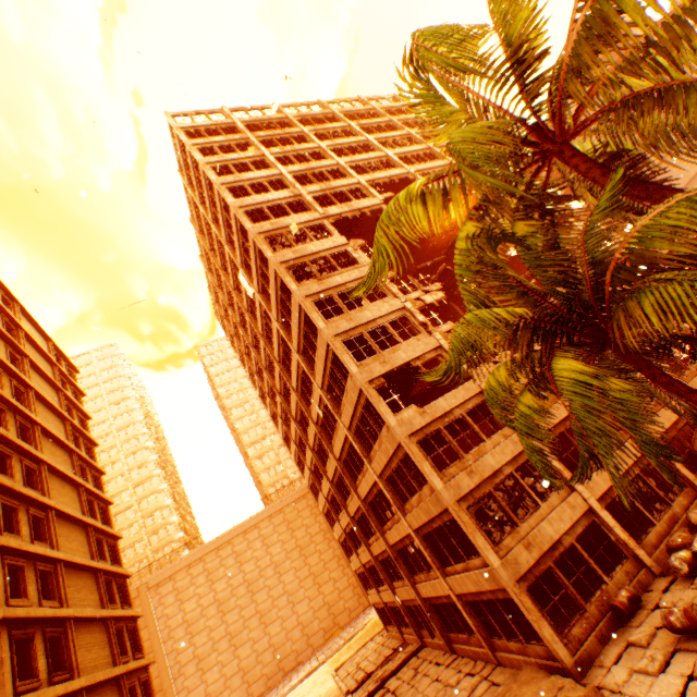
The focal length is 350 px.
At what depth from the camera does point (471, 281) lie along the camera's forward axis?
6062 mm

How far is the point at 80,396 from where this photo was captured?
33938 mm

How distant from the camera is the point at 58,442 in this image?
25.0 m

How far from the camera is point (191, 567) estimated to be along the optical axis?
4756cm

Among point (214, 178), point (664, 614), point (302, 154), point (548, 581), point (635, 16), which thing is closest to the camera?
point (635, 16)

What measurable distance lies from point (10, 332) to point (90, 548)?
55.0 feet

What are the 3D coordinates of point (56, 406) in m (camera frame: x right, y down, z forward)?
(-22.20, 4.42, 26.45)

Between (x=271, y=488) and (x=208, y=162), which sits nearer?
(x=208, y=162)

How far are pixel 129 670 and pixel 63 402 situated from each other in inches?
782

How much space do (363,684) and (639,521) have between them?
21.2 meters

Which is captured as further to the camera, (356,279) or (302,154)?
(302,154)

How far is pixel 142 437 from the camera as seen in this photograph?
218 ft

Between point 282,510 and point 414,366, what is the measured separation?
45.5 meters

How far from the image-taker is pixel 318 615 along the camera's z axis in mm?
46281

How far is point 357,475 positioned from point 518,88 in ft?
66.1

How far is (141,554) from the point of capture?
181 feet

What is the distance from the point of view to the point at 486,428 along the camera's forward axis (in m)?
32.3

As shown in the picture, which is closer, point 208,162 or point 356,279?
point 356,279

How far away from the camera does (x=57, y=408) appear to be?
87.4ft

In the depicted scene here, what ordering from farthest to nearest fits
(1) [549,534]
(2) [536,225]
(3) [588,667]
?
(1) [549,534], (3) [588,667], (2) [536,225]

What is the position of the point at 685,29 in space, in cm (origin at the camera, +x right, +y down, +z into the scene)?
(417, -394, 431)

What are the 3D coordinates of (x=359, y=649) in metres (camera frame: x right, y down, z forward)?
(1.09, 28.73, 33.25)

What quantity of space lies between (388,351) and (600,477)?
411 inches
